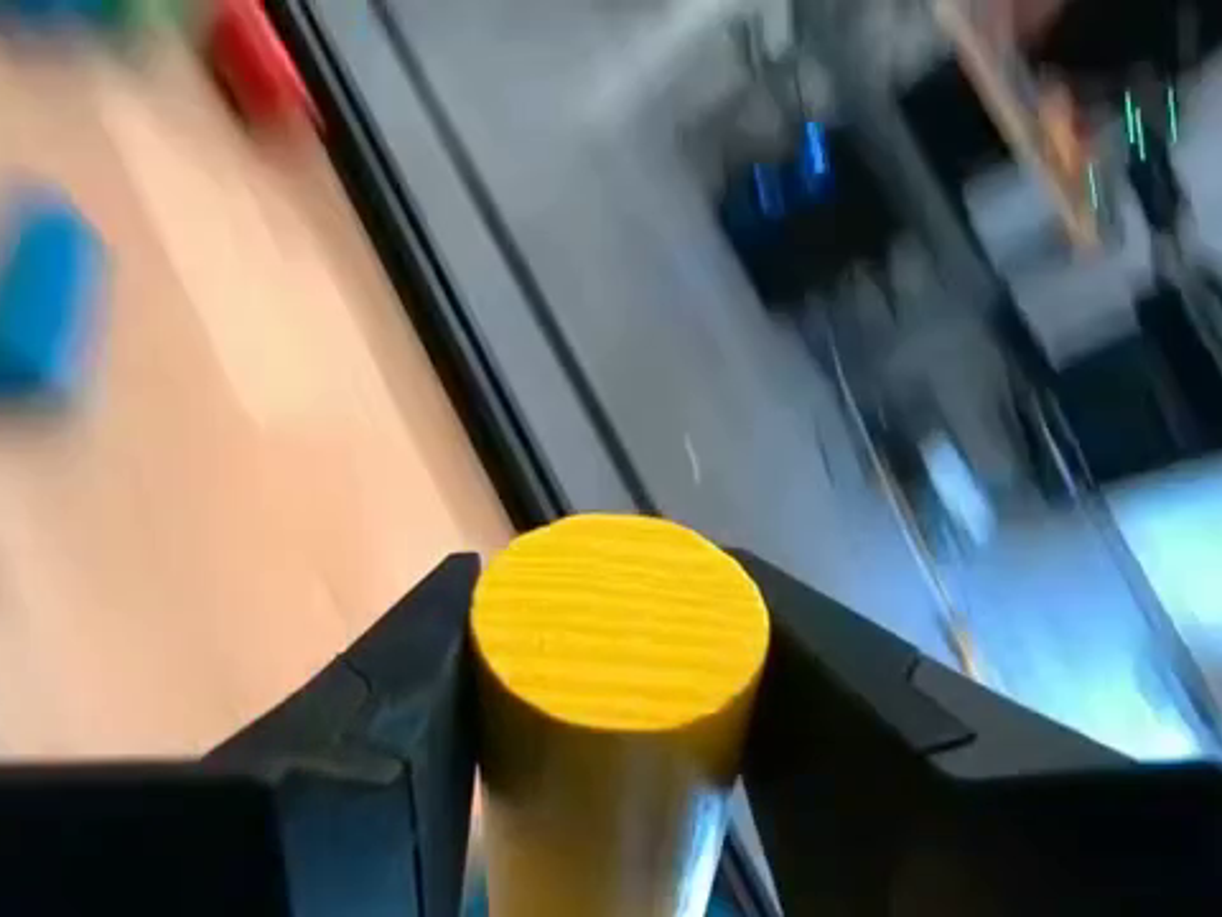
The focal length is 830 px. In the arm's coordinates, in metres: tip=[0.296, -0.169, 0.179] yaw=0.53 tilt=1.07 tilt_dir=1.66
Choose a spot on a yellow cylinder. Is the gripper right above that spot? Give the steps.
Yellow cylinder: pixel (619, 620)
Going straight down, the gripper lands at: (130, 797)
Gap right in the picture: about -0.016 m (measured parallel to the ground, though from here the point appears right of the landing spot)
Gap up in the picture: about -0.013 m (measured parallel to the ground, though from here the point appears above the landing spot)
Picture right, in the arm's axes = (cos(yaw), sin(yaw)) = (cos(0.53), sin(0.53)) = (0.863, 0.506)
Picture up, in the arm's axes = (-sin(yaw), cos(yaw)) = (-0.506, 0.863)
Move = gap right * picture right + gap up * picture up = -0.016 * (0.863, 0.506) + (-0.013) * (-0.506, 0.863) = (-0.007, -0.019) m
New position = tip + move = (0.296, -0.169) + (-0.007, -0.019) = (0.289, -0.188) m
Length of the move = sqrt((-0.007)^2 + (-0.019)^2) = 0.02025 m
Lined up (within 0.02 m)? 0.02025 >= 0.02, so no
